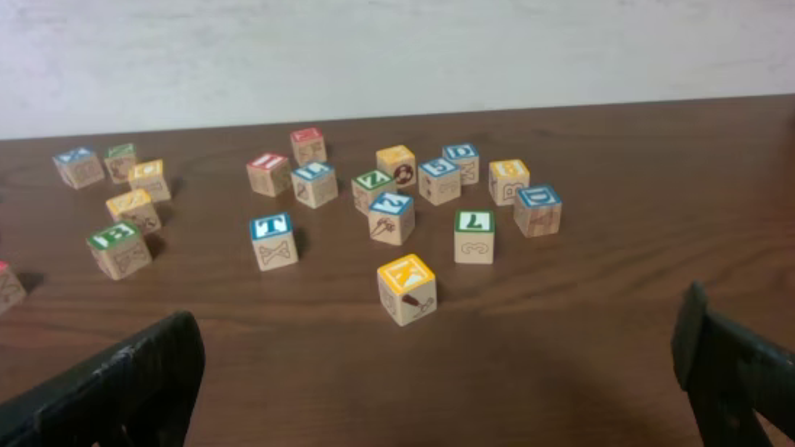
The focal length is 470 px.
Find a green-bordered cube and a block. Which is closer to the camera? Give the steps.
Green-bordered cube: pixel (475, 222), depth ≈ 35.9 cm
Block: pixel (404, 277), depth ≈ 31.1 cm
Compare the depths: 31.1 < 35.9
Answer: block
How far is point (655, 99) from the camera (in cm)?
64.5
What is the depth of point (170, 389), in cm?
8.2
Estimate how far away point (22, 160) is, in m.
0.55
